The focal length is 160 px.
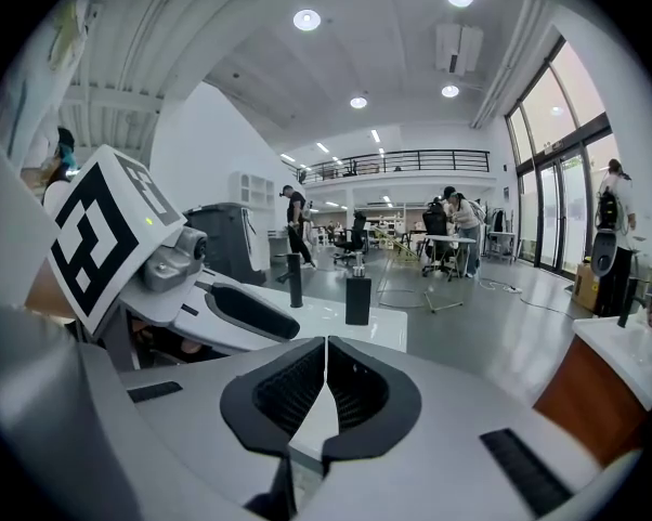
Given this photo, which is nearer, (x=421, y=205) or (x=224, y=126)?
(x=224, y=126)

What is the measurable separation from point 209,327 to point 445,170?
6012 mm

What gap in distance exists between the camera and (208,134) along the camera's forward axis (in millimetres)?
1899

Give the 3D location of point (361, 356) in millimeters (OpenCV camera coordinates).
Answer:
(18, 49, 76)

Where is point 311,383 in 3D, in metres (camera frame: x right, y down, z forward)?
(-0.009, 0.074, 0.085)

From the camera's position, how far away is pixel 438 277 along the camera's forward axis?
7.261 feet

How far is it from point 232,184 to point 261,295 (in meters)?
2.829

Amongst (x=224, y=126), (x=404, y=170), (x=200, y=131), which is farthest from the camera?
(x=404, y=170)

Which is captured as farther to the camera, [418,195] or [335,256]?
[418,195]

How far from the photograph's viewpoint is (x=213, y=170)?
2.142m

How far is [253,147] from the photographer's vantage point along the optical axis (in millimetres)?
2878

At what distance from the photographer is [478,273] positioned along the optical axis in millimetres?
2056

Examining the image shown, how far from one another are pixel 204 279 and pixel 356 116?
6.027 metres

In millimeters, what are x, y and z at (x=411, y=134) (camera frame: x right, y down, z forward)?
(2727, -4014, 4100)

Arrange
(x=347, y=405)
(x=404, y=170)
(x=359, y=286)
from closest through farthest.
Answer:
(x=347, y=405)
(x=359, y=286)
(x=404, y=170)

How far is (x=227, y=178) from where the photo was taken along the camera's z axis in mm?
2423

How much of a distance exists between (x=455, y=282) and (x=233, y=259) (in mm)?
2823

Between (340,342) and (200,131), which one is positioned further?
(200,131)

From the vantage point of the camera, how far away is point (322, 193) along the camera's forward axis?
5785 millimetres

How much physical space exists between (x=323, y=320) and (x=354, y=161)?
617.4cm

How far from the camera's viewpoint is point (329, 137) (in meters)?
4.737

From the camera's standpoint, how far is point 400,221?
495.6cm

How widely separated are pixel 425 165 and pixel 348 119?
9.274ft
